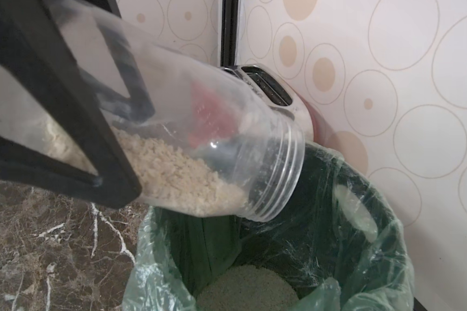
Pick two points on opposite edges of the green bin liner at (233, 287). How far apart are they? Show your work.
Real size: about 18.9 cm
Edges: (126, 287), (413, 287)
Size in pixels = 413 - 126 = 287 px
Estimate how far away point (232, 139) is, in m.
0.12
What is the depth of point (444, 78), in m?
0.36
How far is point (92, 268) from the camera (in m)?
0.42
